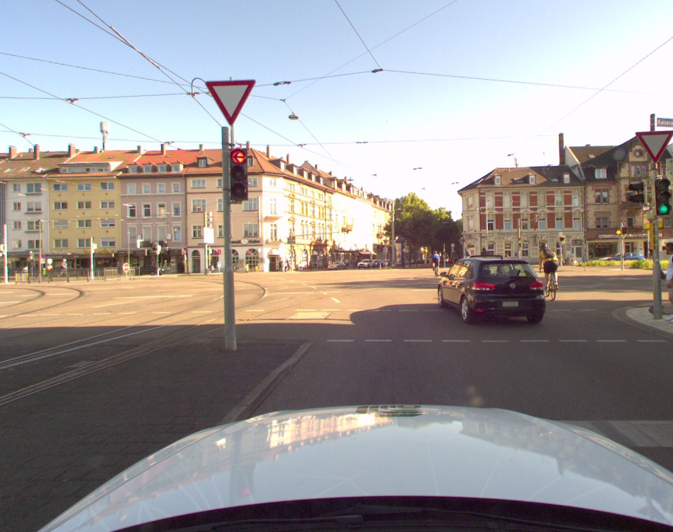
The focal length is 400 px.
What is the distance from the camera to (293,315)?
1009 cm

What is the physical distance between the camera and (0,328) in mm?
9970

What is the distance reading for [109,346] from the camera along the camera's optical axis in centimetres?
719

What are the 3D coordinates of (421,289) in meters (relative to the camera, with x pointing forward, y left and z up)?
(16.57, -3.68, -0.99)

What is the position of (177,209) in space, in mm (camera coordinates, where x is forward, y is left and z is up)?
(61784, 22893, 8377)

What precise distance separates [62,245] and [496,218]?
64243mm

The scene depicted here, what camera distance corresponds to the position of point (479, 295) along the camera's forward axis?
790 cm

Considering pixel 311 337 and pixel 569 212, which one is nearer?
pixel 311 337

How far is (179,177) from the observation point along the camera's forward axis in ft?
201

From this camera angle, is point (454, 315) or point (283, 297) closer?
point (454, 315)

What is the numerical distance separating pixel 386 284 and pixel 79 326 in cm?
1300

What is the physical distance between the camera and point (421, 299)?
42.6 ft

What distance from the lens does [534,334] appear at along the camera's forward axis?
7.19 meters

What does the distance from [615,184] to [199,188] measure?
60.5 m

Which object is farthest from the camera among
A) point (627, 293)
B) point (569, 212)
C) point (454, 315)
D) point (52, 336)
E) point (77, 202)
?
point (77, 202)

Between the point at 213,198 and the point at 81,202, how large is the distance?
19.6 m

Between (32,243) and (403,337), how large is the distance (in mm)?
73004

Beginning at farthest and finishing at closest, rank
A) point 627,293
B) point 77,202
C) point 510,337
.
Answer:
point 77,202 > point 627,293 > point 510,337

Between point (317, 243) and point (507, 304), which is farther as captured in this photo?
point (317, 243)

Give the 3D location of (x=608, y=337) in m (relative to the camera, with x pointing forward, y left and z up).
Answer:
(6.70, -4.97, -1.29)

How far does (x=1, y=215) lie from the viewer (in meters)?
64.7

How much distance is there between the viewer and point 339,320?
9.11 meters

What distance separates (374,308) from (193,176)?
184ft
